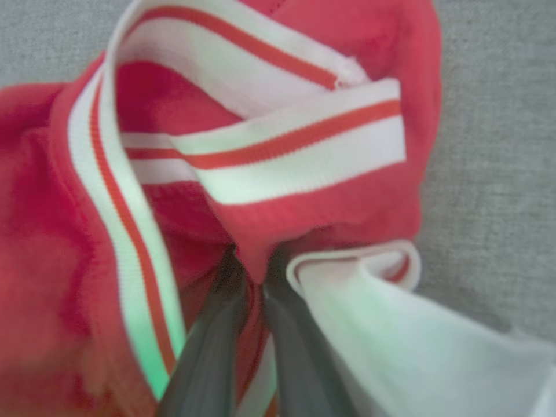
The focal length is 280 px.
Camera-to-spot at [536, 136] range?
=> 72mm
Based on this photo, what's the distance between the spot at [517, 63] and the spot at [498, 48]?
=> 6mm
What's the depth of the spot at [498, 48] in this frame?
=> 75mm
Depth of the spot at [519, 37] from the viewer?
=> 74mm
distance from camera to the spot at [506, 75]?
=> 74mm
